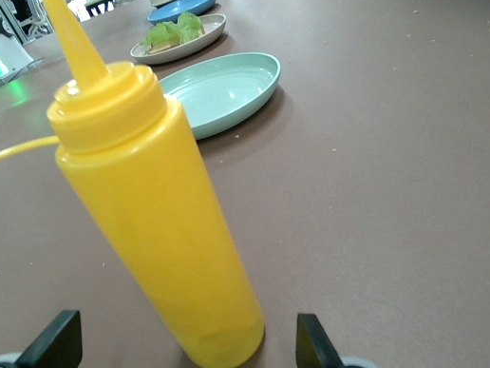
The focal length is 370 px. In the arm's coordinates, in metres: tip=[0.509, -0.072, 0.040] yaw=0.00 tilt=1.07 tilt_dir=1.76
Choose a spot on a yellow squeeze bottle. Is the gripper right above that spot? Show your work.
Yellow squeeze bottle: pixel (153, 219)
Spot straight below the gripper: (192, 321)
Offset right in the image ≈ 0.009 m (as if seen from straight overhead; perspective puts the point's pixel left of the landing spot)
Offset up in the image ≈ -0.001 m
Image right, in the arm's axes = (cos(yaw), sin(yaw)) = (cos(0.00), sin(0.00)) = (1.000, 0.000)
Image up, in the arm's axes = (-sin(yaw), cos(yaw)) = (0.000, 1.000)
Move = offset right · image right + offset up · image up = 0.009 · (1.000, 0.000) + (-0.001) · (0.000, 1.000) = (0.009, -0.001) m
New position = tip + move = (0.509, -0.072) + (0.009, -0.001) = (0.518, -0.073) m
Distance to move = √(0.009² + (-0.001)²) = 0.009 m
Lined up (within 0.02 m)? 0.009 < 0.02, so yes
